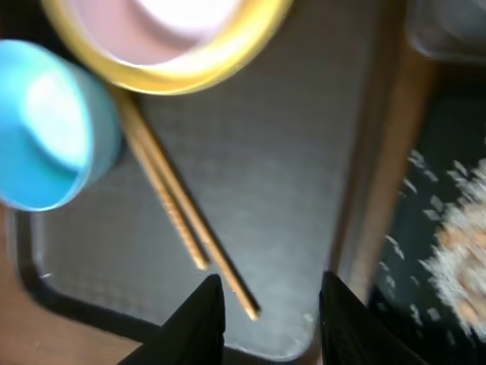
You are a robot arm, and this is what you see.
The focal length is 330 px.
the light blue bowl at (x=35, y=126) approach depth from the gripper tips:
20.4cm.
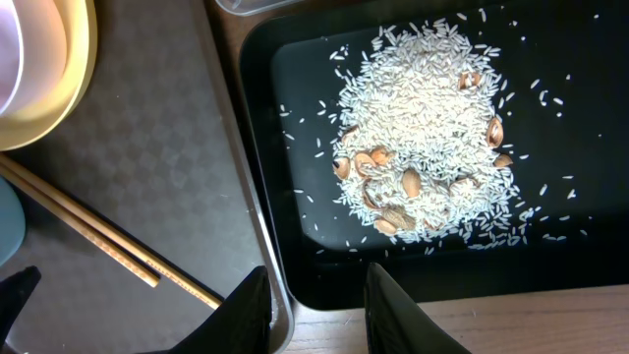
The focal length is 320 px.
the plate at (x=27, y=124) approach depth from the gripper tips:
15.3cm.
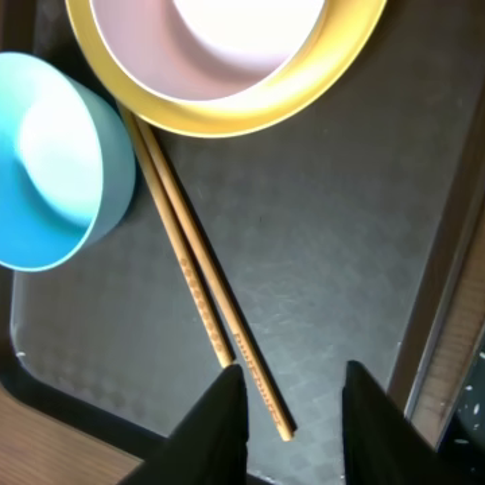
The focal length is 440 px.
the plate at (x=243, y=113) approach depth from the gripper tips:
16.8cm.
